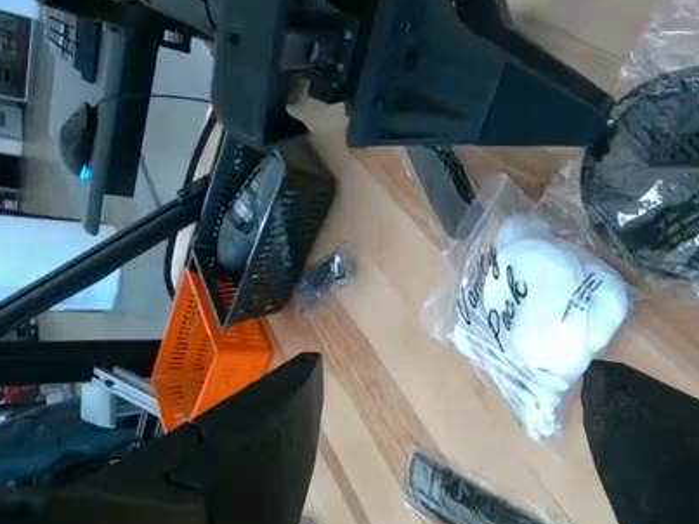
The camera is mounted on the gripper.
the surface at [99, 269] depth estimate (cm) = 52.7
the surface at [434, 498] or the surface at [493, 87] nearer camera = surface at [493, 87]
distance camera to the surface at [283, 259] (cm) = 43.9
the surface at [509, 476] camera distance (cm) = 27.2
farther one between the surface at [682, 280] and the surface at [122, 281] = surface at [122, 281]
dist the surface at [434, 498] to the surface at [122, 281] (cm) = 433.7
